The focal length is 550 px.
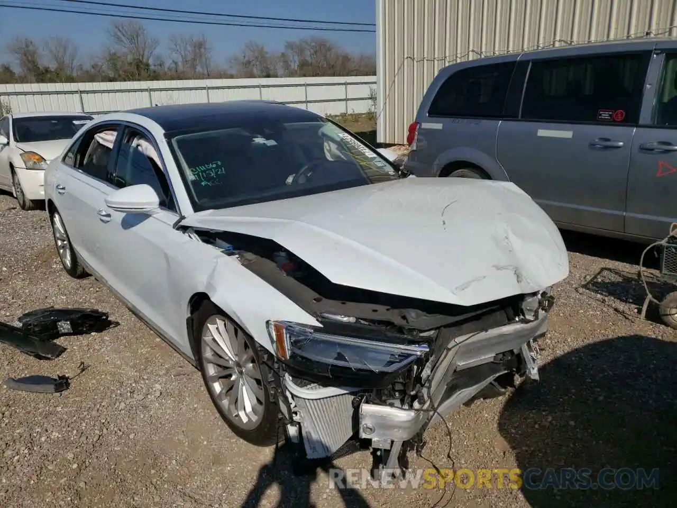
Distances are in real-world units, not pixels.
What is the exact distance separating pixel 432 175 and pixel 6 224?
20.8ft

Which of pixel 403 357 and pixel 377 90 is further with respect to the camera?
pixel 377 90

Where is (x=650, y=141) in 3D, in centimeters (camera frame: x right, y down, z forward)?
(263, -95, 461)

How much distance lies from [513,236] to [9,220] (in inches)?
328

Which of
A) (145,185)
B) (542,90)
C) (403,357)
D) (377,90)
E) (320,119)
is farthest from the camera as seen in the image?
(377,90)

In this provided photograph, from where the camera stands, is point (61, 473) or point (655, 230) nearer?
point (61, 473)

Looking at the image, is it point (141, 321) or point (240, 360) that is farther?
point (141, 321)

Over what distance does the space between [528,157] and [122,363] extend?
4.15 m

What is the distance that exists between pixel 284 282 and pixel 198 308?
686 millimetres

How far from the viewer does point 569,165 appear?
5.16 m

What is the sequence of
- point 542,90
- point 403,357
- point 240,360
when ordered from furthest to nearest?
point 542,90 → point 240,360 → point 403,357

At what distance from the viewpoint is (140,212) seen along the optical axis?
10.6ft

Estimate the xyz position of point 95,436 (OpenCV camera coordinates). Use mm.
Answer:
(-1362, 1026, 3066)

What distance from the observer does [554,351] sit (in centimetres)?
368

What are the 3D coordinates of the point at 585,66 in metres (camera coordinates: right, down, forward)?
(2.33, -1.77, 5.16)

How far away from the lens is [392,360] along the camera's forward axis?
2.20 meters

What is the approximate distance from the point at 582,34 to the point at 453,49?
2677 mm

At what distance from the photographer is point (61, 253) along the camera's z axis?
216 inches

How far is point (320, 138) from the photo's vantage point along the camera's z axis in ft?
12.9

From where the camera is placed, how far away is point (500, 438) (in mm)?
2893

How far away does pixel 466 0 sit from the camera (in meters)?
10.4

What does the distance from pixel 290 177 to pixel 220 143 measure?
493 millimetres

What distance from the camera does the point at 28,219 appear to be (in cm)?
840
